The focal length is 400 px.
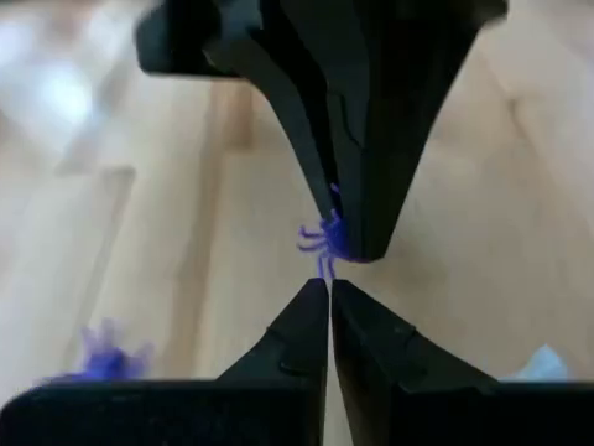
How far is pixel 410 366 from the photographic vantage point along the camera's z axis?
6.2 centimetres

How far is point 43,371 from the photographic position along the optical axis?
0.129 metres

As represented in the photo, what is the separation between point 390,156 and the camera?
0.368ft

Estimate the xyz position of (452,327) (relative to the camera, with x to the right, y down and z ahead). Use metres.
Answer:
(0.047, 0.031, 0.120)

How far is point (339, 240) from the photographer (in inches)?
4.91

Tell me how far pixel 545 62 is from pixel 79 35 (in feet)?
1.045

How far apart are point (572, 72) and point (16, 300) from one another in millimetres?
263

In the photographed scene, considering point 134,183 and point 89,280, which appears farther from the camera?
point 134,183

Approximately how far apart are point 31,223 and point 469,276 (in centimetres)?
18.2

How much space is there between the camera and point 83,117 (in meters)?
0.229

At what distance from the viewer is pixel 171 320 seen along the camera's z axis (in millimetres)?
135

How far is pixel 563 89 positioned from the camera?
18.5cm

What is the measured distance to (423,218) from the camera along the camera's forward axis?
0.148m

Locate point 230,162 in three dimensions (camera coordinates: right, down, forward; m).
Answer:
(-0.030, -0.028, 0.185)

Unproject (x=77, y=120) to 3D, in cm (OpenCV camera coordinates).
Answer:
(-12.6, -5.9, 22.8)

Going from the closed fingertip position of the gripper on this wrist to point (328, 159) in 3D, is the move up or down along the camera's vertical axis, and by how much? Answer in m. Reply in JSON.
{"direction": "up", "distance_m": 0.039}

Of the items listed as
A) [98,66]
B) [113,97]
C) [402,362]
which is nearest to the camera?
[402,362]

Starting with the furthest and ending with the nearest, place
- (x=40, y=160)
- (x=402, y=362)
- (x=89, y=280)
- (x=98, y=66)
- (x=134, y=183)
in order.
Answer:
(x=98, y=66) > (x=40, y=160) > (x=134, y=183) > (x=89, y=280) > (x=402, y=362)

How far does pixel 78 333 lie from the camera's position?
137 millimetres

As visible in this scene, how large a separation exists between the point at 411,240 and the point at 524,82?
0.113 meters

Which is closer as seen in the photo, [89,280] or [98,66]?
[89,280]

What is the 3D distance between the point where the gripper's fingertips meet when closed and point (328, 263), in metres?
0.031

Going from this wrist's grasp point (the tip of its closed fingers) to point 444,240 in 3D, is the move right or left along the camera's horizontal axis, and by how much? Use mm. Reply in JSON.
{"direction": "right", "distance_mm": 43}

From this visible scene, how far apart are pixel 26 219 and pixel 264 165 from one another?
0.361ft

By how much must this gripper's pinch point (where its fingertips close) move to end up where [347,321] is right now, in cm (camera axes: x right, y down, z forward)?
(0.1, 0.0, -2.6)

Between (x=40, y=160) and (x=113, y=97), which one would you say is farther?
(x=113, y=97)
